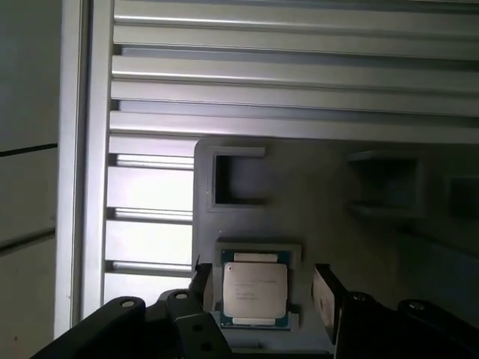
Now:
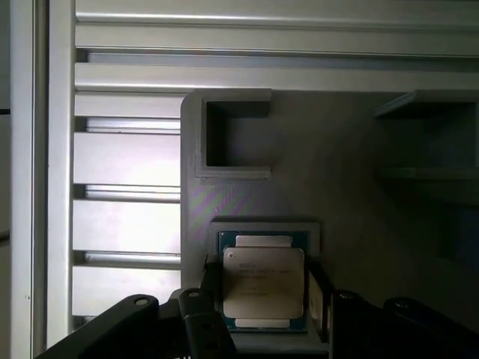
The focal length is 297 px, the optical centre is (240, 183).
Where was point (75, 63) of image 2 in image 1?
[110, 111]
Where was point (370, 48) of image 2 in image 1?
[346, 104]
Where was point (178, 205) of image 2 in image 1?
[190, 226]
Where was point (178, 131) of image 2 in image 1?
[191, 166]
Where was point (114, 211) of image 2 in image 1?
[138, 229]
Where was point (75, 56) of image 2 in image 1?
[110, 105]
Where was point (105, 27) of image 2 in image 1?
[135, 83]
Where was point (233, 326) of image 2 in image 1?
[230, 323]
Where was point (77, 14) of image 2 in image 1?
[113, 72]
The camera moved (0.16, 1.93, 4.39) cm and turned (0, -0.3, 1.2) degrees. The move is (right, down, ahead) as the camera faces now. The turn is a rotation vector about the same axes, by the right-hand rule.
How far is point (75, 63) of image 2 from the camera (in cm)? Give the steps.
Same point in image 1: (110, 111)
Lens distortion: small
Corrected for the turn = (110, 111) rotated by (0, 0.3, -1.2) degrees = (110, 114)
Parallax in y = 114 − 63 = 51 px
Pixels from centre = 114 − 183 = -69 px
Depth = (focal length × move down − pixels from centre × move ahead) ÷ parallax = (297 × 1.93 − (-69) × 4.39) ÷ 51 = (573.21 − (-302.91)) ÷ 51 = 876.12 ÷ 51 = 17.2 cm
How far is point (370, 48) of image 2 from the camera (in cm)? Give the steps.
Same point in image 1: (346, 104)
Lens distortion: small
Corrected for the turn = (346, 104) rotated by (0, 0.3, -1.2) degrees = (346, 102)
Parallax in y = 102 − 48 = 54 px
Pixels from centre = 102 − 183 = -81 px
Depth = (focal length × move down − pixels from centre × move ahead) ÷ parallax = (297 × 1.93 − (-81) × 4.39) ÷ 54 = (573.21 − (-355.59)) ÷ 54 = 928.8 ÷ 54 = 17.2 cm
